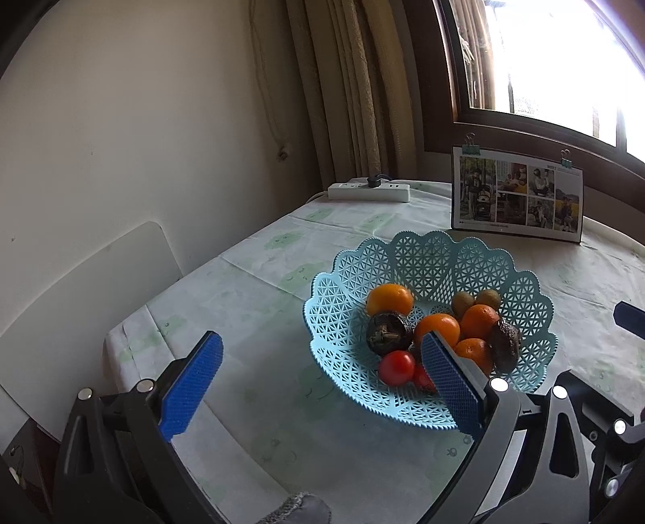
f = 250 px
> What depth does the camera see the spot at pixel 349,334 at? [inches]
~8.5in
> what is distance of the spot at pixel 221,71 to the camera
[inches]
~21.0in
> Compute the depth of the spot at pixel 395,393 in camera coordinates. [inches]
~6.4in
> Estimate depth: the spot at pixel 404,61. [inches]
~23.4in
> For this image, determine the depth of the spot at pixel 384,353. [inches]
~7.5in
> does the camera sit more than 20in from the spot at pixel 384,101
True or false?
true
